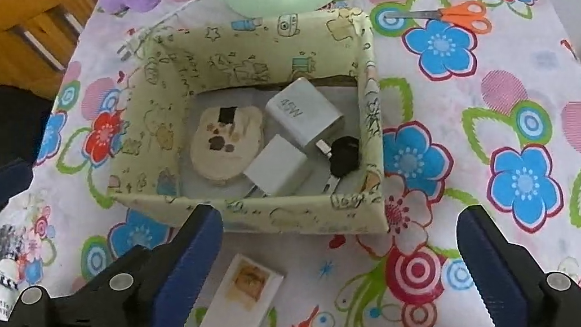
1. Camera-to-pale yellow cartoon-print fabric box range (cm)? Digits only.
21.2
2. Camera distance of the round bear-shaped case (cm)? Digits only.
31.0
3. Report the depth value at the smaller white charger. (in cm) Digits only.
27.8
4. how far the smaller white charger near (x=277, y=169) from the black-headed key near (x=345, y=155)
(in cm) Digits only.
6.2
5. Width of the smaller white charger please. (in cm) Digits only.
4.3
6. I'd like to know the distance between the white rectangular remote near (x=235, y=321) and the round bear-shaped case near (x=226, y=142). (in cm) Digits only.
16.0
